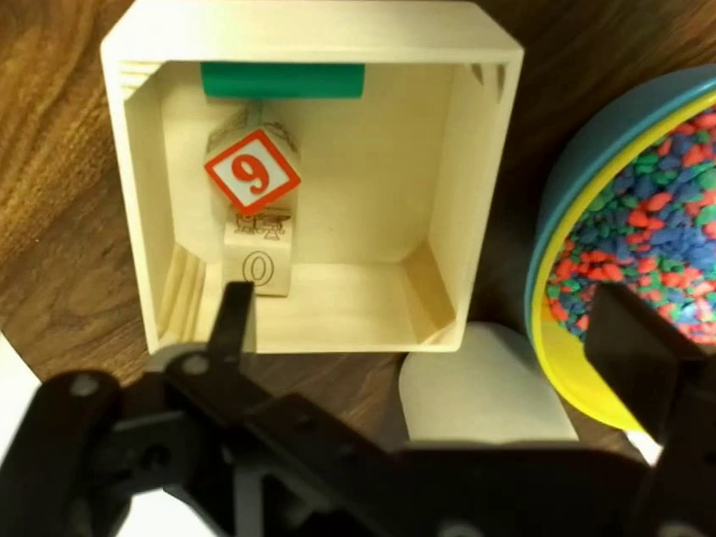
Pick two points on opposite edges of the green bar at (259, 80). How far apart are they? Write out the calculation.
Real size: about 6.1 cm
Edge pixels: (202, 80), (363, 82)
Size in the image = sqrt((363 - 202)^2 + (82 - 80)^2) = 161 px
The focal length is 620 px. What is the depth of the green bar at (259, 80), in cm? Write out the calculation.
Distance from the camera = focal length * real size / size in the image = 620 * 6.1 / 161 = 23.5 cm
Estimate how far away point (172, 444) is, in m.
0.114
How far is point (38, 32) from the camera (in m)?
0.247
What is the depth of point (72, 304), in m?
0.326
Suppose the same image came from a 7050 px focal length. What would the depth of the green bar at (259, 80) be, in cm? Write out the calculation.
Distance from the camera = focal length * real size / size in the image = 7050 * 6.1 / 161 = 267.1 cm
